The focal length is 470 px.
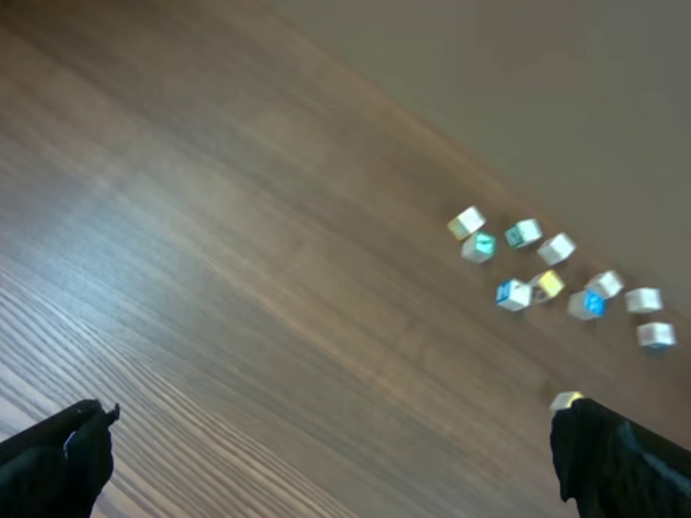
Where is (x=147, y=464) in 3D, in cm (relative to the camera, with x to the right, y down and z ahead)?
(-19.1, 19.8, 44.4)

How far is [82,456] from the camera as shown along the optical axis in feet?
0.280

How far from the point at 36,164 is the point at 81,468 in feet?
1.768

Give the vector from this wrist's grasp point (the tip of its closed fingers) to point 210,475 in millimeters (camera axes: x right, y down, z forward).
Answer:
(-131, 181, 363)

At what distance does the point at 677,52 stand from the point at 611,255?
33.3 centimetres

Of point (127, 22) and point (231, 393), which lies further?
point (127, 22)

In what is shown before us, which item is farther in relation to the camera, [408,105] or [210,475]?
[408,105]

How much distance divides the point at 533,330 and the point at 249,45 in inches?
22.53

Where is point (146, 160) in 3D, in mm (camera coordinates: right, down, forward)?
(-240, -118, 557)

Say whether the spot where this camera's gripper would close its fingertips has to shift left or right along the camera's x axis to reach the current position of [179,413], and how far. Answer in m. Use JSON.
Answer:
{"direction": "left", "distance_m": 0.166}

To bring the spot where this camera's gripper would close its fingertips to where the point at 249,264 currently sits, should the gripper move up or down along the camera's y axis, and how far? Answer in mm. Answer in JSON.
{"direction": "up", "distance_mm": 28}

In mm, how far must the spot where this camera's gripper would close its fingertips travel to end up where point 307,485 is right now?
439

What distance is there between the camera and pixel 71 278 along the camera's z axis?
0.481 meters

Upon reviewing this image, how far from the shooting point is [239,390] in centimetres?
49.6

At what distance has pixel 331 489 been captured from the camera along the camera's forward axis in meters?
0.489

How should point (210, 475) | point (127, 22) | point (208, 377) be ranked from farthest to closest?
point (127, 22), point (208, 377), point (210, 475)

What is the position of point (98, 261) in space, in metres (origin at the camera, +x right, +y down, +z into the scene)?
(-0.266, 0.002, 0.496)

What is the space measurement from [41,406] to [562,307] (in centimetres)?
65.7

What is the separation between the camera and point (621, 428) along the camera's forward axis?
7.8 centimetres

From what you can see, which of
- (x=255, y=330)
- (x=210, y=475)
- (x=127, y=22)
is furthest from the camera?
(x=127, y=22)

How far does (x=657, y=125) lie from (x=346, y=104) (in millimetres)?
399

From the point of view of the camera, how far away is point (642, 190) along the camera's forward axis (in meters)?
0.622

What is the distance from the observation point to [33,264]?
18.67 inches

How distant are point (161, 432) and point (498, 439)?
391 millimetres

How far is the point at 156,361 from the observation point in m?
0.479

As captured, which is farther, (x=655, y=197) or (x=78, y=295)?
(x=655, y=197)

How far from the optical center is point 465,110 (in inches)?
26.35
